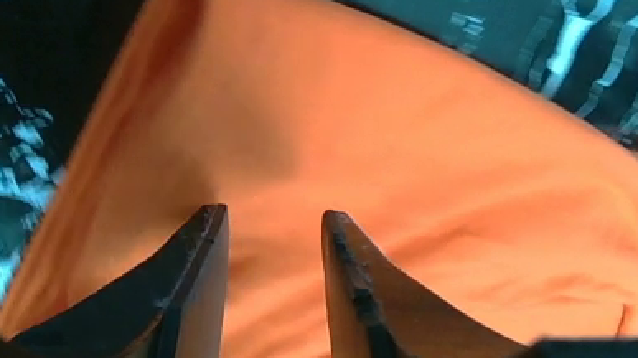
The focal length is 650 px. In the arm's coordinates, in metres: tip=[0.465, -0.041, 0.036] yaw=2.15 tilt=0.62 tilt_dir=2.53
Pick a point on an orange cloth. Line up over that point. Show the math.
Orange cloth: at (256, 96)
Going straight down, the gripper lands at: (249, 192)
Gap right in the picture: about 0.002 m
Gap up in the picture: about 0.027 m
Picture right, in the arm's axes = (cos(yaw), sin(yaw)) = (cos(2.15), sin(2.15)) = (-0.547, 0.837)
Picture up, in the arm's axes = (-sin(yaw), cos(yaw)) = (-0.837, -0.547)
Move = gap right * picture right + gap up * picture up = 0.002 * (-0.547, 0.837) + 0.027 * (-0.837, -0.547) = (-0.024, -0.013) m
Target = tip + move = (0.465, -0.041) + (-0.024, -0.013) = (0.441, -0.054) m
Distance to move = sqrt((-0.024)^2 + (-0.013)^2) = 0.027 m
Already lined up (within 0.02 m)? 0.027 >= 0.02, so no
